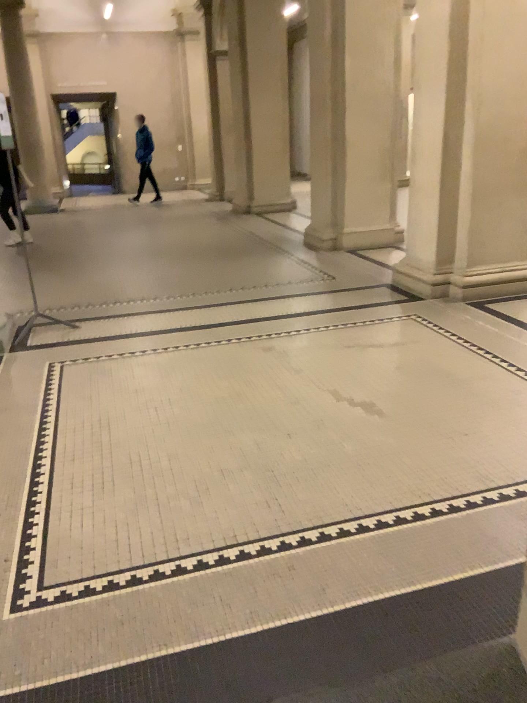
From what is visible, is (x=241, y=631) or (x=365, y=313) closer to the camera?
(x=241, y=631)

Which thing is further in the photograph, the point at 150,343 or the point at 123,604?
the point at 150,343

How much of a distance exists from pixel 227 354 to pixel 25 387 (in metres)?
1.33

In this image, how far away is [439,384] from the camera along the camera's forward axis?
11.4 feet

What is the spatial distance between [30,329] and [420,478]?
11.1ft

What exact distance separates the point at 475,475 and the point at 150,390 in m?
1.92

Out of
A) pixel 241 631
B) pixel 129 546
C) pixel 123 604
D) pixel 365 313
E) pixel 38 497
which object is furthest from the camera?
pixel 365 313

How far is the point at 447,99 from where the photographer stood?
4.80 m

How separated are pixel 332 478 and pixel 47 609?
1.25 meters

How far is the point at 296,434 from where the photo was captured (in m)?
2.99

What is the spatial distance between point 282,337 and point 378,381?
1.03 meters

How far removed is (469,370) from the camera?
3656 mm

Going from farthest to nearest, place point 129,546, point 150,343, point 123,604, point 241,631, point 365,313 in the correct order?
1. point 365,313
2. point 150,343
3. point 129,546
4. point 123,604
5. point 241,631

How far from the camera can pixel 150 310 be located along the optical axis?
5.00m

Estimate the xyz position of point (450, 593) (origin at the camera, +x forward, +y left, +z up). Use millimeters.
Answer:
(1935, -619, -822)

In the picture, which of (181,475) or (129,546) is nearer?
(129,546)

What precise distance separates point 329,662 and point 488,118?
174 inches

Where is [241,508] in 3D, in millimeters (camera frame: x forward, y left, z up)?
(2416, 86, -676)

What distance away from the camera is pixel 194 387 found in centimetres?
359

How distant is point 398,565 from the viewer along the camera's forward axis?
6.78ft

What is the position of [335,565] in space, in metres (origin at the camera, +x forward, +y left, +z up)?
(2.08, -0.26, -0.79)

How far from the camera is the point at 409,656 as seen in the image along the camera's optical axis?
170cm

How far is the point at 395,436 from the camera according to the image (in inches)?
115
